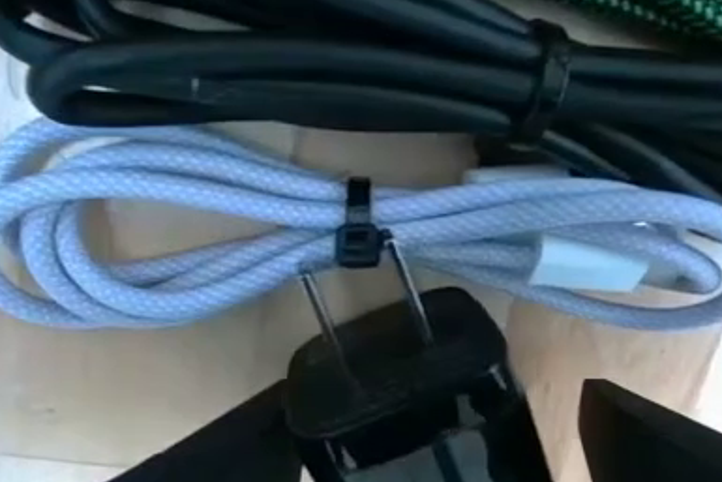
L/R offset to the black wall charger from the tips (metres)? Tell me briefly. 0.005 metres to the left, approximately.
